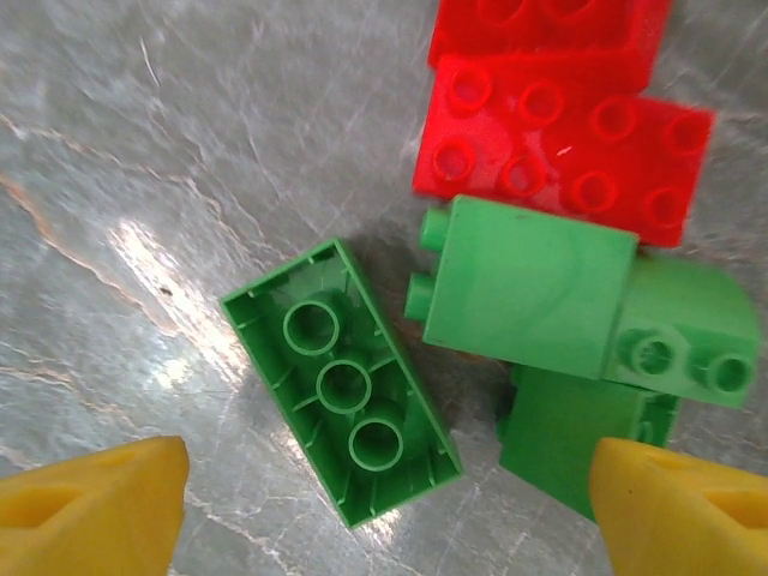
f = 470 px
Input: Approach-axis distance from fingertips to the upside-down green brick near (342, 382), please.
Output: Approx. 1.2 in
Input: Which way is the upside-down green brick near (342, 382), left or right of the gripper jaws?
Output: Left
